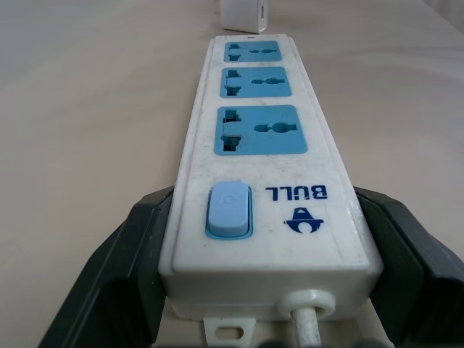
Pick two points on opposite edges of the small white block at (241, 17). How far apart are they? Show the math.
Real size ≈ 4.9 cm
Endpoints: (220, 17), (267, 17)
Size in the image = 267 - 220 = 47 px
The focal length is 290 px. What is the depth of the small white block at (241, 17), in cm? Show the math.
Distance from the camera = focal length · real size / size in the image = 290 · 4.9 / 47 = 30.2 cm
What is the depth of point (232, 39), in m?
0.19
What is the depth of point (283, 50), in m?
0.17
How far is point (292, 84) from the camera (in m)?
0.14
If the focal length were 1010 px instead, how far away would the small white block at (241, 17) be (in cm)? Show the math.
Distance from the camera = focal length · real size / size in the image = 1010 · 4.9 / 47 = 105.3 cm
